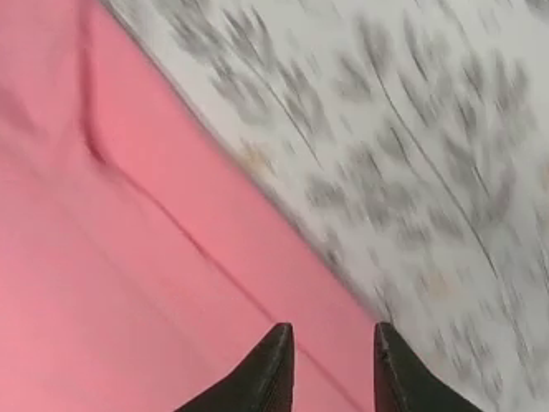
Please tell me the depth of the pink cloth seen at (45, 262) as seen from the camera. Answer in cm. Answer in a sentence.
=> I'd say 31.4 cm.
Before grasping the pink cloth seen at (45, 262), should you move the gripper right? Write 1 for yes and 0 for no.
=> 0
